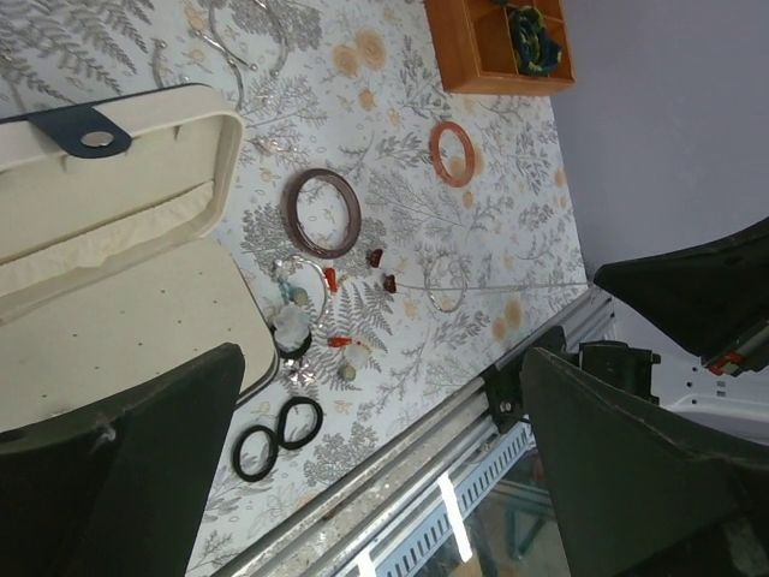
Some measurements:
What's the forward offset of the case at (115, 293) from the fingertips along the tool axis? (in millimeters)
88 mm
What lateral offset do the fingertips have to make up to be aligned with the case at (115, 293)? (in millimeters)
left 150 mm
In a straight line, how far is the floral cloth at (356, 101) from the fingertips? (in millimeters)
358 mm
